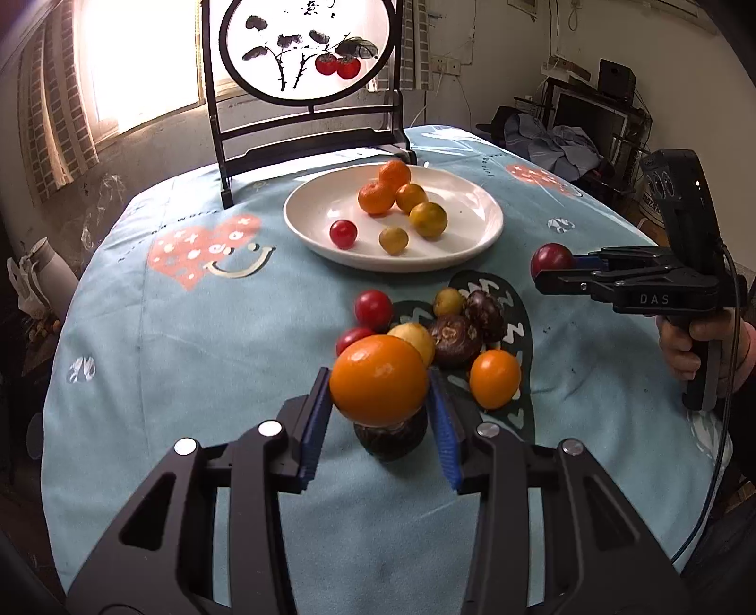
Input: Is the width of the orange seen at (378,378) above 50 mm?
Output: No.
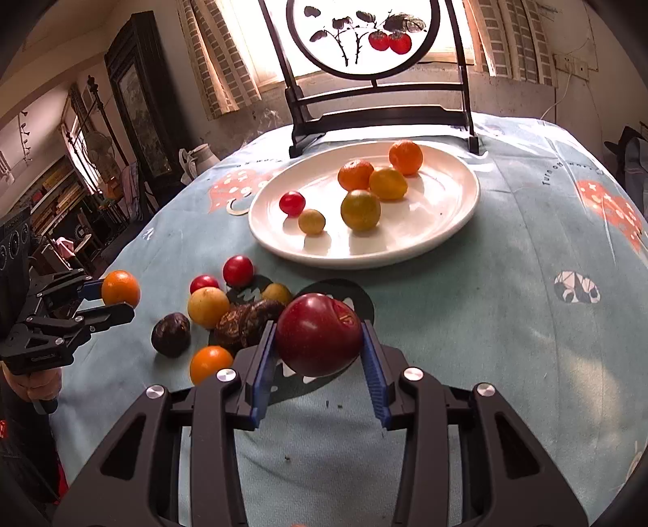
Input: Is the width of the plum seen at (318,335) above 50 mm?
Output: No.
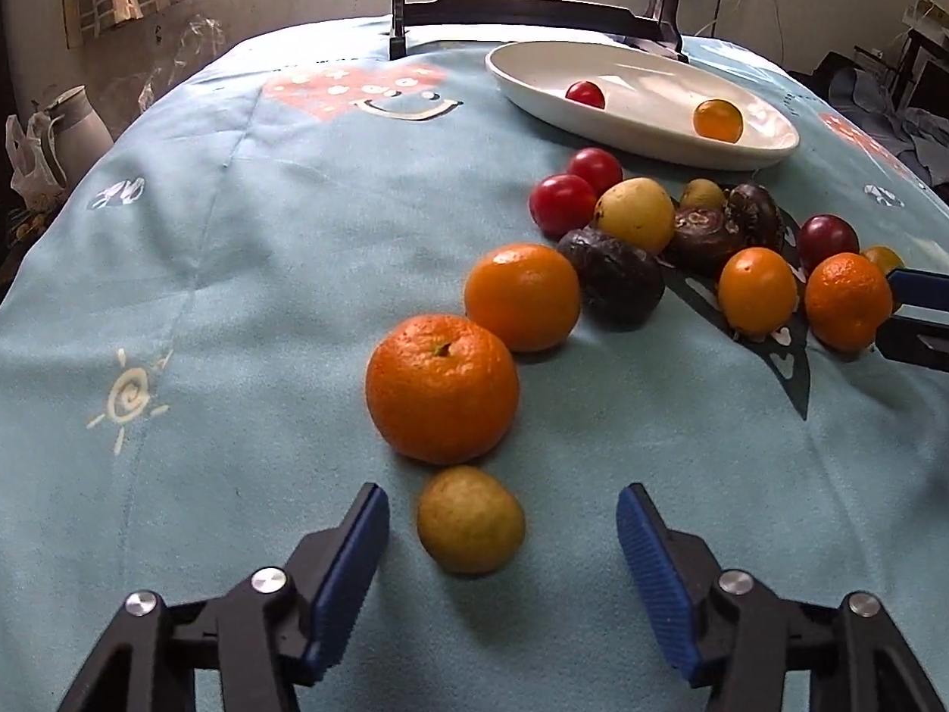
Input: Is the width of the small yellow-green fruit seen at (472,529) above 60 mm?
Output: No.
